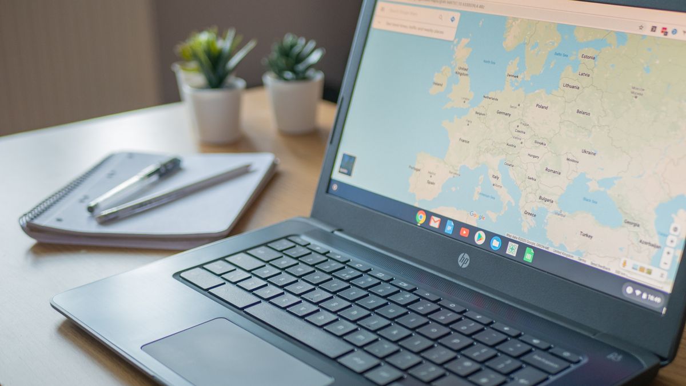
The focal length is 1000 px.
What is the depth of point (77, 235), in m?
0.810
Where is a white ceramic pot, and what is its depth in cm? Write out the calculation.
Pixel: (216, 111)
Opposite edges: (215, 143), (216, 88)
Span in pixels = sqrt((216 - 215)^2 + (143 - 88)^2) = 55 px
True span: about 5.6 cm
Depth = focal length * true span / span in pixels = 1000 * 5.6 / 55 = 101.8 cm
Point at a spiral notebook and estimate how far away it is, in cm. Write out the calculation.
Pixel: (157, 221)
Opposite edges: (19, 222), (268, 179)
Span in pixels = sqrt((268 - 19)^2 + (222 - 179)^2) = 253 px
True span: about 21.4 cm
Depth = focal length * true span / span in pixels = 1000 * 21.4 / 253 = 84.6 cm
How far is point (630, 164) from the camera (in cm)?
65.8
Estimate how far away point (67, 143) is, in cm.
102.5
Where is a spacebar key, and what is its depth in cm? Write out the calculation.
Pixel: (299, 330)
Opposite edges: (246, 308), (345, 352)
Span in pixels = sqrt((345 - 246)^2 + (352 - 308)^2) = 108 px
True span: about 7.1 cm
Depth = focal length * true span / span in pixels = 1000 * 7.1 / 108 = 65.7 cm
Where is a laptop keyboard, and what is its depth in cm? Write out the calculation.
Pixel: (377, 318)
Opposite edges: (182, 272), (579, 362)
Span in pixels = sqrt((579 - 182)^2 + (362 - 272)^2) = 407 px
True span: about 27.2 cm
Depth = focal length * true span / span in pixels = 1000 * 27.2 / 407 = 66.8 cm
